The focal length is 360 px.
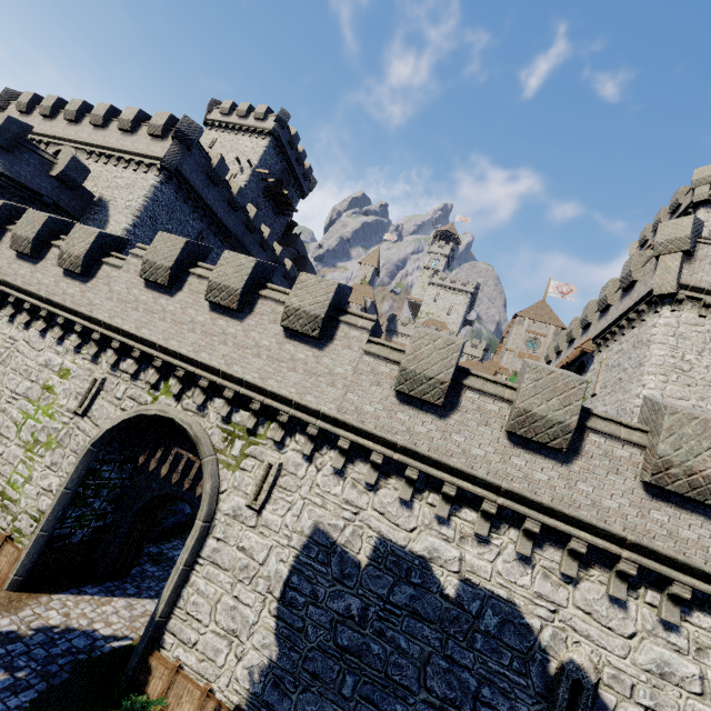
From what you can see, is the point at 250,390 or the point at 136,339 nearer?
the point at 250,390

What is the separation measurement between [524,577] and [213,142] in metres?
50.3

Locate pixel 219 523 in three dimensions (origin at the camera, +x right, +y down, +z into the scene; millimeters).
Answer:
(-3906, 4831, 10203)

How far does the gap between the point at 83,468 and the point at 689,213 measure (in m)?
43.6

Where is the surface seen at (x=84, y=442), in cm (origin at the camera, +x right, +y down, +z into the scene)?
(-908, 293, 1194)

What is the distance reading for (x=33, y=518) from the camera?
451 inches

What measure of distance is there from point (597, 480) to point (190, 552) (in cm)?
1068

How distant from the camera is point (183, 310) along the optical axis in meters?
12.2

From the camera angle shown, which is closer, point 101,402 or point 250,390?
point 250,390

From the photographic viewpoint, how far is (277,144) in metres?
41.7

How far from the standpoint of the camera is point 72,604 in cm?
1120

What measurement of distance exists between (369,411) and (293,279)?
35902 millimetres

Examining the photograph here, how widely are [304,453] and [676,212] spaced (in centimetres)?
3989

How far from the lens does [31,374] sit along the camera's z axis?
1336cm

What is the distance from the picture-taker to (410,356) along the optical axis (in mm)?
9570

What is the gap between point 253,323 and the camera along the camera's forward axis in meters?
11.5

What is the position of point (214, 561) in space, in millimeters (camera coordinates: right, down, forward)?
(-3916, 5743, 9906)

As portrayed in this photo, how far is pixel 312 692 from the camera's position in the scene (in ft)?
28.0

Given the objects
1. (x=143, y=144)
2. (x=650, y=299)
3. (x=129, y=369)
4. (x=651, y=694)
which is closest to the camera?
(x=651, y=694)

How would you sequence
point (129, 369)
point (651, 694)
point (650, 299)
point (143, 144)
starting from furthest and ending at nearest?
point (143, 144) > point (650, 299) > point (129, 369) > point (651, 694)

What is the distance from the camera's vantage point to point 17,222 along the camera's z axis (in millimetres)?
15539

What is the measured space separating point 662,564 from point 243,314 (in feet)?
41.0

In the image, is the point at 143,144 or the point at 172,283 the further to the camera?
the point at 143,144
